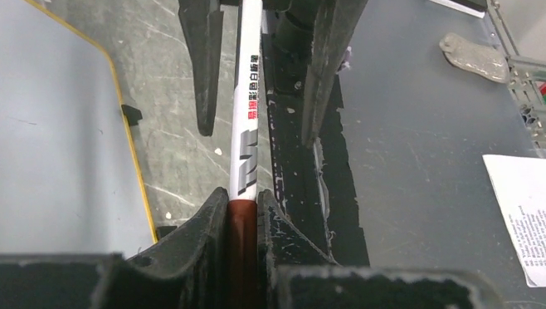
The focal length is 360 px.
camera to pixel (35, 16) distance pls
Close to 14 in.
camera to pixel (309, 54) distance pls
Close to 22 in.
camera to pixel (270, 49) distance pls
Close to 22 in.
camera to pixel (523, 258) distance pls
Close to 21 in.
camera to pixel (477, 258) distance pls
Close to 20 in.
